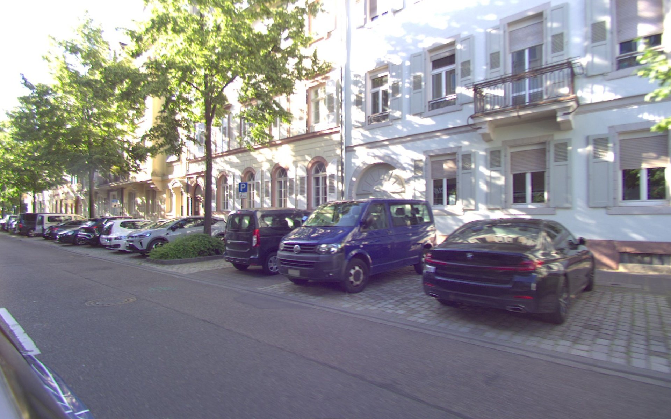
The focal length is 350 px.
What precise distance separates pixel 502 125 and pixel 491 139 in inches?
19.7

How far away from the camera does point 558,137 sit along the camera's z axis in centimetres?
994

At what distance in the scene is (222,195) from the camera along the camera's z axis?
21951mm

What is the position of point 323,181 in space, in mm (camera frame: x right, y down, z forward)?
(-316, -1243, 16433)

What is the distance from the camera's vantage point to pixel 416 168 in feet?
42.0

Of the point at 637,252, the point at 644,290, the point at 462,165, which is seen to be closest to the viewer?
the point at 644,290

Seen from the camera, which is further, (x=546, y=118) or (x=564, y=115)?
(x=546, y=118)

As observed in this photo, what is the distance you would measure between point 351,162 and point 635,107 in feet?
29.9

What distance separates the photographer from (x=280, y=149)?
17.9 meters

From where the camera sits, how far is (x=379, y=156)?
13894 millimetres

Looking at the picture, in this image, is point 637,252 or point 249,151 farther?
point 249,151

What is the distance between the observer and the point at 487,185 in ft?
36.8

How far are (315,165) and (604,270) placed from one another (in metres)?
11.3

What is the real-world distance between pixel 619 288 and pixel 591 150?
4065mm

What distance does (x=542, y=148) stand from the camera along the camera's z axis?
34.0ft

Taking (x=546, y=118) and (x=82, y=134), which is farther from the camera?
(x=82, y=134)

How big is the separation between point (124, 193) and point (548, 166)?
33.4m

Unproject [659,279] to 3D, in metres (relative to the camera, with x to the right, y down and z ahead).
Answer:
(7.42, 1.57, 7.85)

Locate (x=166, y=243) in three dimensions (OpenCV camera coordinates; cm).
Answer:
(-640, 133, 1358)

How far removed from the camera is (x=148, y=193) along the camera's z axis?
2909cm

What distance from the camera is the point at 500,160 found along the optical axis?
1093 cm

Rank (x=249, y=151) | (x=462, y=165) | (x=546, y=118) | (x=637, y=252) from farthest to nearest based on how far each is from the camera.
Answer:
(x=249, y=151)
(x=462, y=165)
(x=546, y=118)
(x=637, y=252)

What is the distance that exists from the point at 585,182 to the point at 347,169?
326 inches
